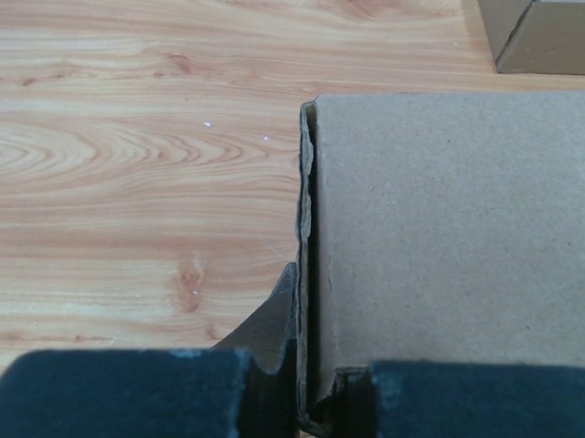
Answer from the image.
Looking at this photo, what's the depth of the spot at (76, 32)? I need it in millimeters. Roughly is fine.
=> 342mm
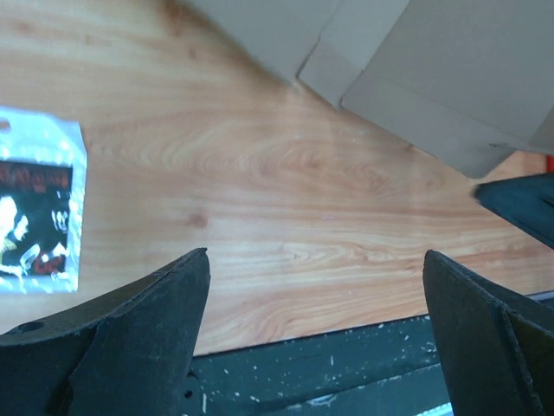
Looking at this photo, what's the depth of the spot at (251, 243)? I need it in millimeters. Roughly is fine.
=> 349mm
